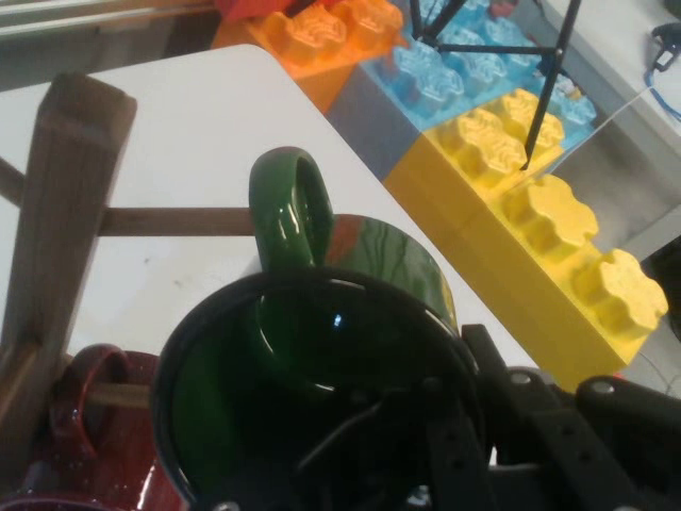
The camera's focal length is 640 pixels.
Prompt: Could you estimate how far the horizontal peg near (x=176, y=220) is from the camera in mm? Spell it out.
Response: Two hundred four millimetres

Prompt: Tell me which of the spot at pixel (x=190, y=203) and the spot at pixel (x=25, y=18) is more distant from the lens.
Response: The spot at pixel (x=25, y=18)

Prompt: What's the distance from my viewpoint to the spot at pixel (x=142, y=275) in mm? Spell it out.
Response: Five hundred eight millimetres

Prompt: For my depth test, please say which of the spot at pixel (x=111, y=281) and the spot at pixel (x=247, y=205) is the farther object.
Response: The spot at pixel (x=247, y=205)

